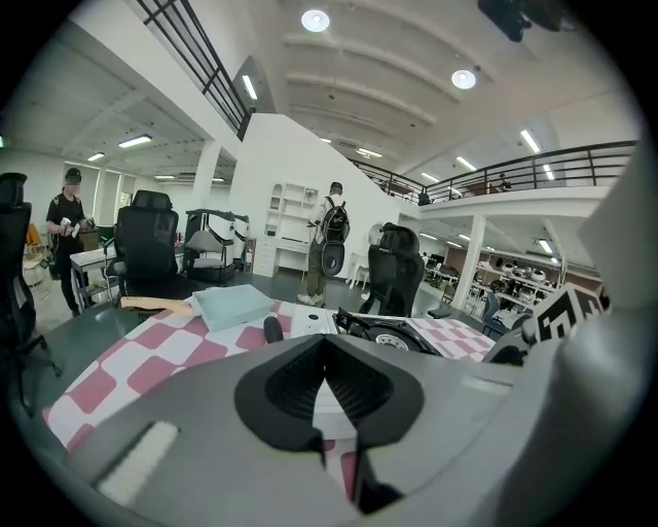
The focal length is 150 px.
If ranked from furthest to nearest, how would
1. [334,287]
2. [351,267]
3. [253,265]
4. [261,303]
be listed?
[351,267] → [334,287] → [253,265] → [261,303]

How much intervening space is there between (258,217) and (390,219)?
2.977 metres

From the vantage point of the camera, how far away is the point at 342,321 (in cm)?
33.3

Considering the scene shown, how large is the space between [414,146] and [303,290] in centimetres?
708.0

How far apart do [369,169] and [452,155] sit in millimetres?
3203

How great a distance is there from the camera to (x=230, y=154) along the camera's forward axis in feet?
8.507

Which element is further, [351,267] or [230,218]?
[351,267]

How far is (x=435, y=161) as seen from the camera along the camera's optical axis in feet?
15.434

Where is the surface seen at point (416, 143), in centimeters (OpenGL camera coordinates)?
(376.8, 478.5, -485.5)

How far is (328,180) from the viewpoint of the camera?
3076 millimetres

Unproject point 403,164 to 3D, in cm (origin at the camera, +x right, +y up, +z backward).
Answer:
(362.1, 443.0, -596.7)

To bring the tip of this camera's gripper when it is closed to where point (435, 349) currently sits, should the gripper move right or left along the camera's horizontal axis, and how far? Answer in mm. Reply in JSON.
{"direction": "right", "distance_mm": 233}

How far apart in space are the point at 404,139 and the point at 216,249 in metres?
7.407

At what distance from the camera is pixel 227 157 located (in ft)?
8.917

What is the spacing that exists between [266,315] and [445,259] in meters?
7.785

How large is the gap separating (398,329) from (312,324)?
0.201 metres

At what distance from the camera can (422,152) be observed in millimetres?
4790

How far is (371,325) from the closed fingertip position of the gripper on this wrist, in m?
0.254

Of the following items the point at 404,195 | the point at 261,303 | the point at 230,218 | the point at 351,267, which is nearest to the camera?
the point at 261,303

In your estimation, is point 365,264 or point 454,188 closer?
point 365,264

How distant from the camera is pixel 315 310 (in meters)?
0.363

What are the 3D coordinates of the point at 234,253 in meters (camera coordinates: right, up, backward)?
(-1.646, 0.127, -2.612)

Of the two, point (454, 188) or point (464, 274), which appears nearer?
point (464, 274)

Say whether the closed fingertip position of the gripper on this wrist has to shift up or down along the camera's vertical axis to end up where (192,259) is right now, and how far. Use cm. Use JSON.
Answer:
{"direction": "up", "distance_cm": 5.9}

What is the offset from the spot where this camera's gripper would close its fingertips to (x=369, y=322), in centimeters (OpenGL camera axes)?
(9.8, -9.3, -23.1)

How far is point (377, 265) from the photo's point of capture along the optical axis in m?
1.100

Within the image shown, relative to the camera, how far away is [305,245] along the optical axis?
10.081 ft
